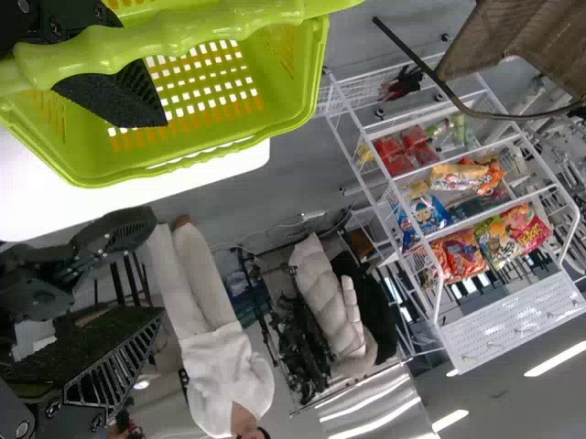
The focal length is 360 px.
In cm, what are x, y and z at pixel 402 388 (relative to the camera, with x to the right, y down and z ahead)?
(108.4, 169.9, 351.8)

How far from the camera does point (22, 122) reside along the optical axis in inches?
10.31

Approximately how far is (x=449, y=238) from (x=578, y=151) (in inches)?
117.98

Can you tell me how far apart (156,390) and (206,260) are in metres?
2.950

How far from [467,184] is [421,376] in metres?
7.312

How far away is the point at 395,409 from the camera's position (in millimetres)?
3454

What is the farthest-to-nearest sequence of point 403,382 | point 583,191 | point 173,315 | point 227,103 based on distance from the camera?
point 403,382
point 583,191
point 173,315
point 227,103

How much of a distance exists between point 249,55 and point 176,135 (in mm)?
126

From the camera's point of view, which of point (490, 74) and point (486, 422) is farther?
point (486, 422)

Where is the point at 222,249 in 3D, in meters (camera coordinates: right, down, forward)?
(-0.635, 0.301, 3.262)

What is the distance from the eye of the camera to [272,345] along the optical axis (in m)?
3.403

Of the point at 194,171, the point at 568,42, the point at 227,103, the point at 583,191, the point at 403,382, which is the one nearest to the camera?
the point at 227,103

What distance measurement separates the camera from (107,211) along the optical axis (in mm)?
804

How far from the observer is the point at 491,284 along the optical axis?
681.1 cm

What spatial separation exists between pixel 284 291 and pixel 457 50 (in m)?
2.658

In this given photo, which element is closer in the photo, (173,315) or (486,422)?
(173,315)

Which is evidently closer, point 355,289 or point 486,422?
point 355,289

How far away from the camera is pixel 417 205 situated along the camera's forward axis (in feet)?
5.276

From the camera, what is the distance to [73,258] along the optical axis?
397 mm

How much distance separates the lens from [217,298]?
2330 millimetres

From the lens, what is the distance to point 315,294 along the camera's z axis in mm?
3292

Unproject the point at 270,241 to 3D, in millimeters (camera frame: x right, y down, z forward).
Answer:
(-213, 255, 3552)

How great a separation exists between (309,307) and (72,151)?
126.08 inches
